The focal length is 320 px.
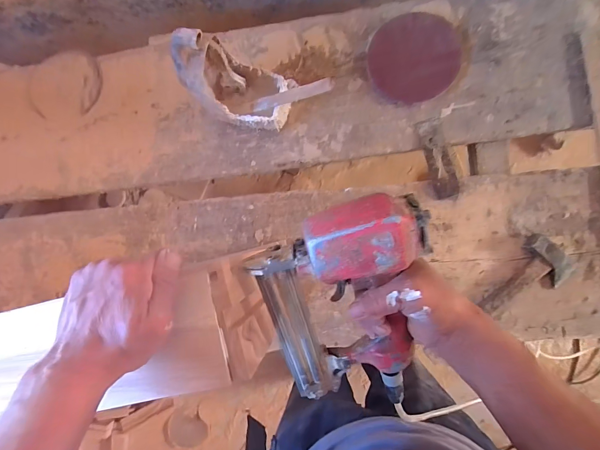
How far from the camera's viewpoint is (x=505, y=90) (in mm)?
604

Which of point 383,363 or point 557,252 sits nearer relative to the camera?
point 383,363

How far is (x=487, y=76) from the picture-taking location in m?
0.610

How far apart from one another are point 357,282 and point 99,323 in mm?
223

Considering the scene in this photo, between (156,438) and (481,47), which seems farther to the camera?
(156,438)

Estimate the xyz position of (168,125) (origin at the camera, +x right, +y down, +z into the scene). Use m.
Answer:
(-0.282, -0.213, 0.697)

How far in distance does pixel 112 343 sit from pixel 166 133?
21.61 inches

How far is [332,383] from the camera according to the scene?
392mm

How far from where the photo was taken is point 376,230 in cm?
26.7

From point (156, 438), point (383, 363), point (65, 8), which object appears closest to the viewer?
point (383, 363)

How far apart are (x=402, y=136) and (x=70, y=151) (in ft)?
2.347

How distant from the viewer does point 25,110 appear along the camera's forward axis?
0.739 meters

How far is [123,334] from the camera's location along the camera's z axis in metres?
0.253

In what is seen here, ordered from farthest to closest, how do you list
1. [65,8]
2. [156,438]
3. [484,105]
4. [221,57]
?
[156,438] > [65,8] > [484,105] > [221,57]

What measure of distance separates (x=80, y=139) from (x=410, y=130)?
70.4 cm

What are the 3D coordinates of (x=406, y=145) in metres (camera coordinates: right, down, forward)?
(0.209, -0.155, 0.635)

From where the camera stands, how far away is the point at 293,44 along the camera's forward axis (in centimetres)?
66.6

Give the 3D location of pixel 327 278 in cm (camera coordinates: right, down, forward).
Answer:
(2.4, 4.8, 29.0)

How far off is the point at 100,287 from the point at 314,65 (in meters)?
0.563

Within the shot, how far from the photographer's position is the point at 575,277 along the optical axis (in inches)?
22.19

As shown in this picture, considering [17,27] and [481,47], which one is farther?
[17,27]

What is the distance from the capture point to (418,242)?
278 mm

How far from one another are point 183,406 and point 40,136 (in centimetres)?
115.1
